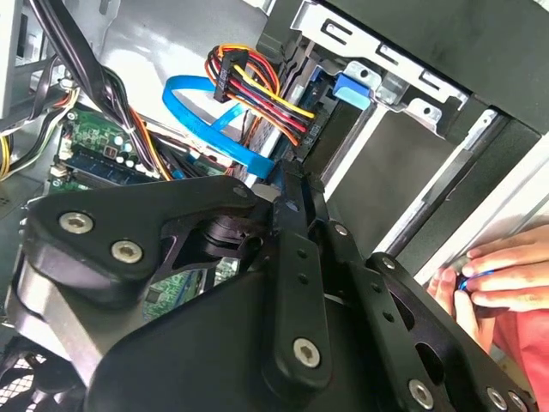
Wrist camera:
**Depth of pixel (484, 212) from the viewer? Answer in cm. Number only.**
38.0

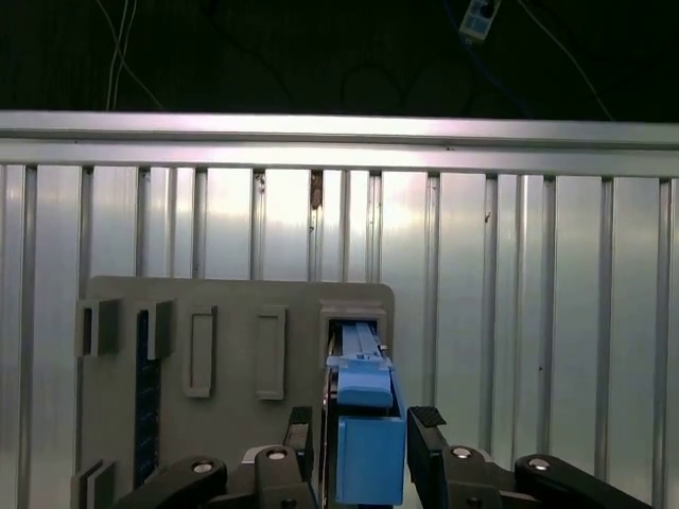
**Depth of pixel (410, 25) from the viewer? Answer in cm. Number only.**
110.1

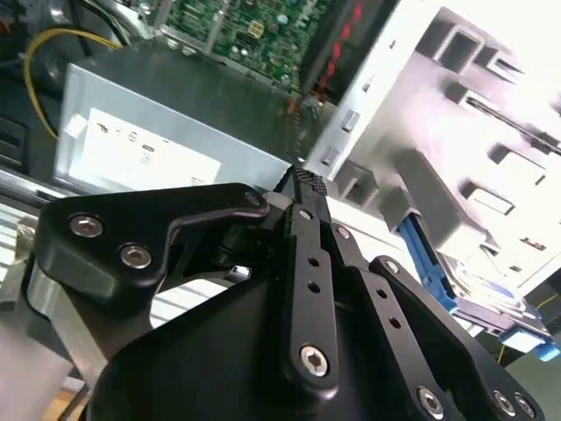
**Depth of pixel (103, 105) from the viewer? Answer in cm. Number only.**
19.6

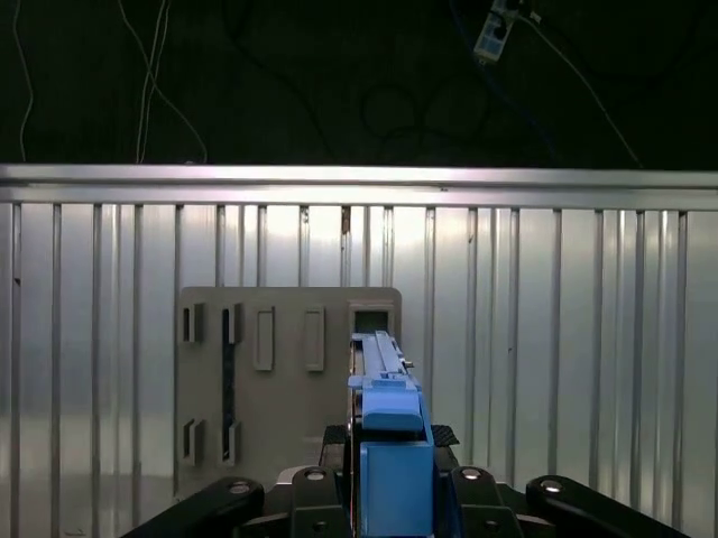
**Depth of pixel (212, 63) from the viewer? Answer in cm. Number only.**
124.9

